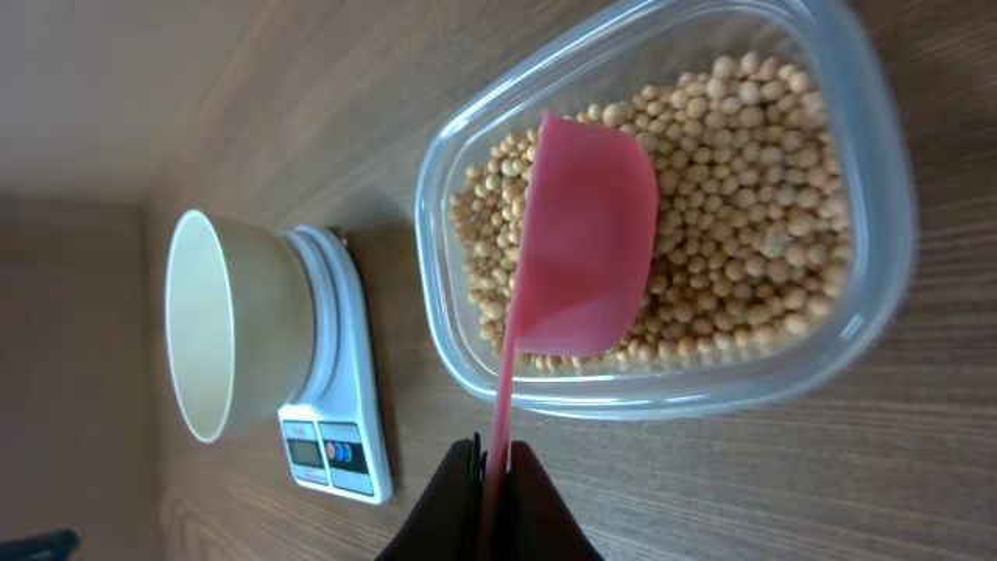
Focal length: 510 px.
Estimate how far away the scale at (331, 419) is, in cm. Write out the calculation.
Actual size ≈ 21.4 cm
Opposite edges: (301, 226), (342, 494)
Size in pixels = √((342 − 301)² + (494 − 226)²) = 271 px
Distance from the camera = focal length × actual size / size in pixels = 510 × 21.4 / 271 = 40.3 cm
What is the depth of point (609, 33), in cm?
15.2
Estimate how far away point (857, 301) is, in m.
0.107
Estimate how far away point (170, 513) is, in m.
0.895
